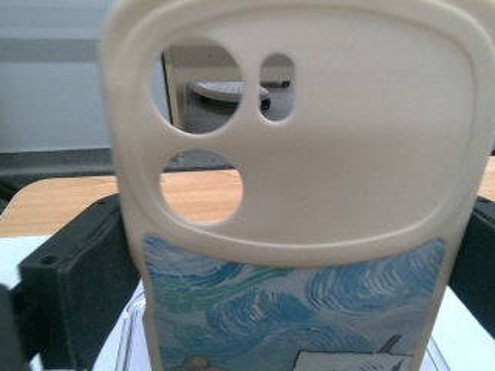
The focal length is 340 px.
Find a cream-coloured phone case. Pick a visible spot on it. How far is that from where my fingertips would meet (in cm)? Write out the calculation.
Where the fingertips would meet: at (281, 207), depth ≈ 11.4 cm
Cream-coloured phone case: at (303, 178), depth ≈ 7.1 cm
Ahead = object depth - fingertip depth = 7.1 - 11.4 = -4.3 cm
Right of the fingertips ≈ 0.1 cm
Down from the fingertips ≈ -0.9 cm
Distance = √(ahead² + right² + down²) = √((-4.3)² + 0.1² + (-0.9)²) = 4.4 cm
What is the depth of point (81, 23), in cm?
104.9
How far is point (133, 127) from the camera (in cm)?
6.6
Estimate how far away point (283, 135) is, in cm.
6.7
